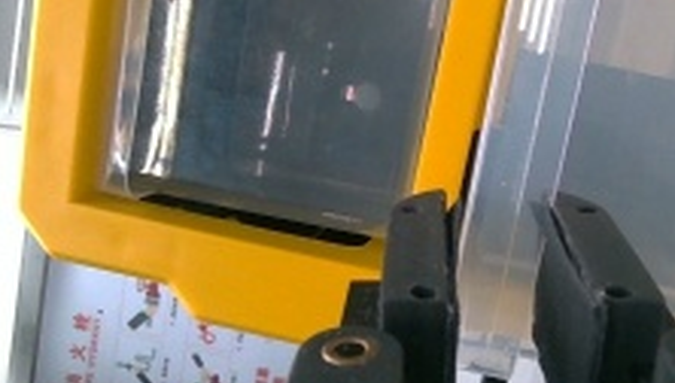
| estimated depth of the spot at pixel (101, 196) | 18 cm |
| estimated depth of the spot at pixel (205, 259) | 17 cm |
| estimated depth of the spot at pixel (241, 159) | 18 cm |
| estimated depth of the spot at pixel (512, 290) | 10 cm |
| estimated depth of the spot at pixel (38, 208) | 18 cm |
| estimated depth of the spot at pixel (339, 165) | 18 cm |
